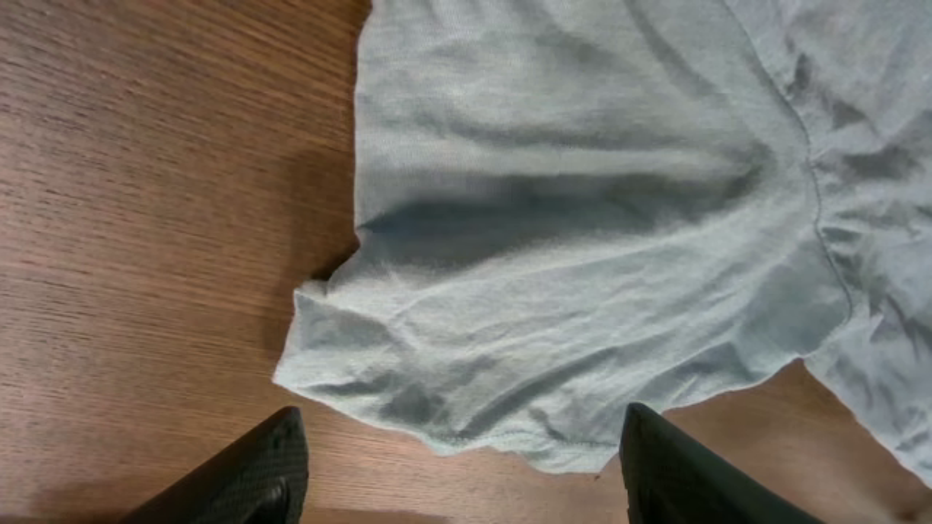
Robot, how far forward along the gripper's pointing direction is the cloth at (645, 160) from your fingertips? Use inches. 2.5 inches.
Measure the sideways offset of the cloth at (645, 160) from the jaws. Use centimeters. Right 5.2 centimeters.
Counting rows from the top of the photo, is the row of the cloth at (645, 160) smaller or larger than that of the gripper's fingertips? Smaller.
